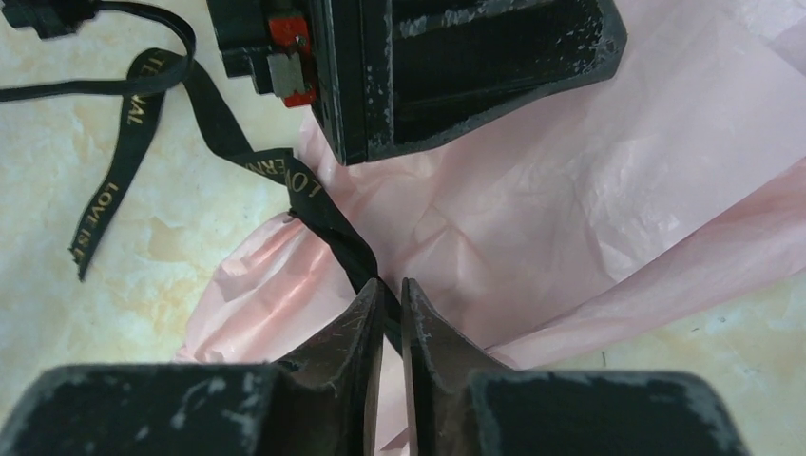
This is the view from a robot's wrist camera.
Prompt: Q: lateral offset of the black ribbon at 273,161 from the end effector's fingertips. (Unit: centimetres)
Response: 7.7 left

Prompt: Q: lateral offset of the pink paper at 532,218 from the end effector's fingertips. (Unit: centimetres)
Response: 6.1 right

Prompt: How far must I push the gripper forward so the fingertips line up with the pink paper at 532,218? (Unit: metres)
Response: 0.040

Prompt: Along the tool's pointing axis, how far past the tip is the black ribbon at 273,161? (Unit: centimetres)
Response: 11.8

